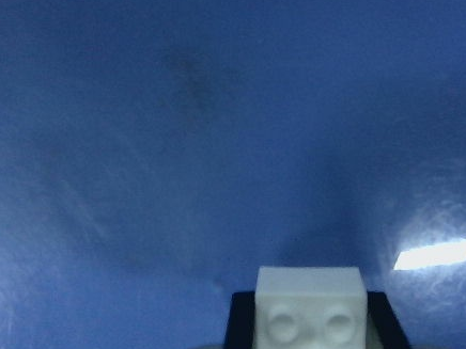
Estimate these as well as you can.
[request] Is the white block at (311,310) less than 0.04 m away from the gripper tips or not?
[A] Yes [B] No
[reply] A
